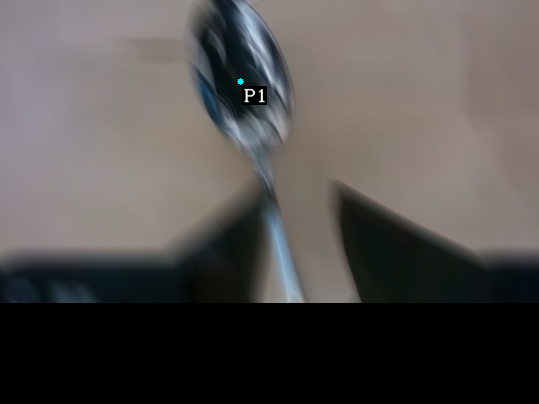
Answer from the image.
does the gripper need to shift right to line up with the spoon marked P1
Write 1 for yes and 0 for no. 0
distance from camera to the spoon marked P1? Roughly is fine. about 11 cm
